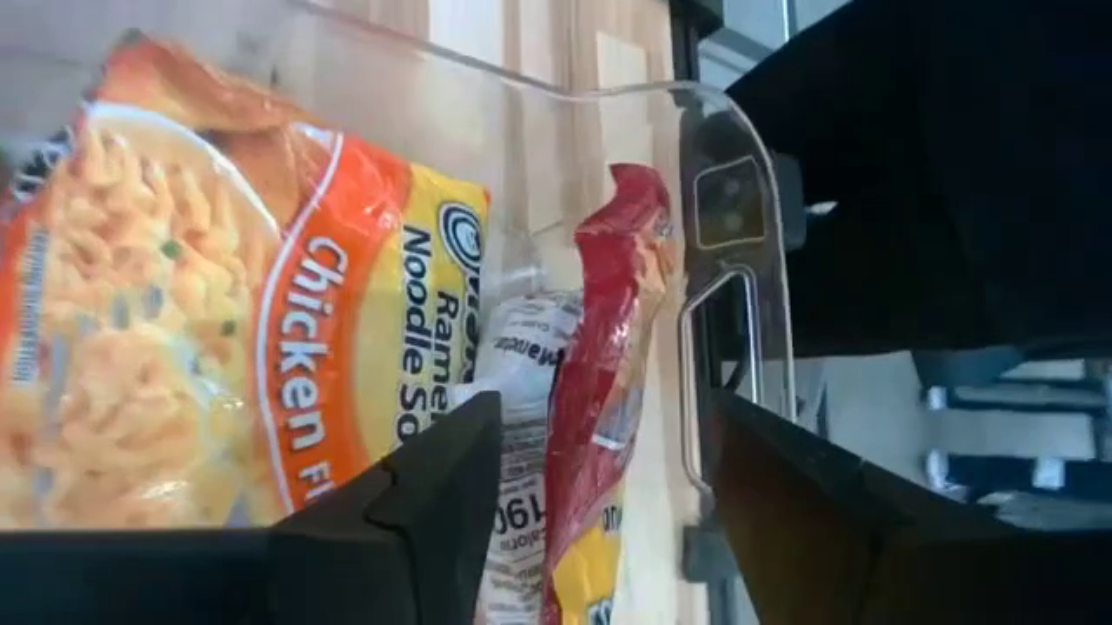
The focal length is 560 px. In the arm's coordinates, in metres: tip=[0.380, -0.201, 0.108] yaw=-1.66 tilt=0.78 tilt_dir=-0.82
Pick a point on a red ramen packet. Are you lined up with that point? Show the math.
Red ramen packet: at (622, 236)
Where the gripper would land if lowered straight down: (611, 415)
Offset right in the image ≈ 0.002 m
Offset up in the image ≈ 0.036 m
Image right, in the arm's axes = (cos(yaw), sin(yaw)) = (cos(-1.66), sin(-1.66)) = (-0.089, -0.996)
Image up, in the arm's axes = (-sin(yaw), cos(yaw)) = (0.996, -0.089)
Move = offset right · image right + offset up · image up = 0.002 · (-0.089, -0.996) + 0.036 · (0.996, -0.089) = (0.036, -0.005) m
Goal = tip + move = (0.380, -0.201) + (0.036, -0.005) = (0.416, -0.206) m
Length of the move = √(0.036² + (-0.005)²) = 0.036 m
Lined up (within 0.02 m)? 0.036 ≥ 0.02, so no
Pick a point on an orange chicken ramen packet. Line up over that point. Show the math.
Orange chicken ramen packet: at (240, 257)
Where the gripper would land if lowered straight down: (611, 415)
Offset right in the image ≈ -0.064 m
Offset up in the image ≈ 0.029 m
Image right, in the arm's axes = (cos(yaw), sin(yaw)) = (cos(-1.66), sin(-1.66)) = (-0.089, -0.996)
Image up, in the arm's axes = (-sin(yaw), cos(yaw)) = (0.996, -0.089)
Move = offset right · image right + offset up · image up = -0.064 · (-0.089, -0.996) + 0.029 · (0.996, -0.089) = (0.035, 0.061) m
Goal = tip + move = (0.380, -0.201) + (0.035, 0.061) = (0.415, -0.140) m
Length of the move = √(0.035² + 0.061²) = 0.070 m
Lined up to begin with (within 0.02 m)? 0.070 ≥ 0.02, so no
